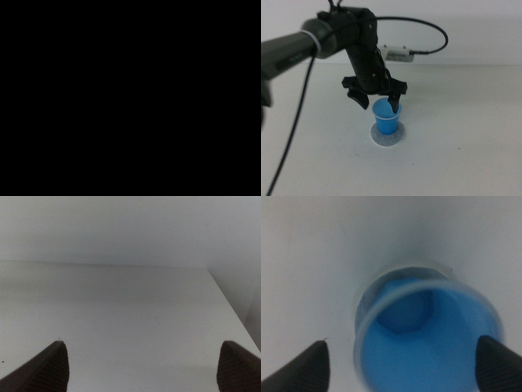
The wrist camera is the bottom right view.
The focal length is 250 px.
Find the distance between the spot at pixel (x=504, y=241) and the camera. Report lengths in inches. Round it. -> ~8 in
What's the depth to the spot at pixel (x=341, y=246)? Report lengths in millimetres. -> ~179 mm
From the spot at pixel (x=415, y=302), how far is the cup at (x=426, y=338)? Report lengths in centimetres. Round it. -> ~3 cm
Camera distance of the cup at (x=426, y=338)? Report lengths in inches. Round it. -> ~8 in
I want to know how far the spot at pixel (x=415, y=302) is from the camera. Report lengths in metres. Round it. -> ~0.20 m
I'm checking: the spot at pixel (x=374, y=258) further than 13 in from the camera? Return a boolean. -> false
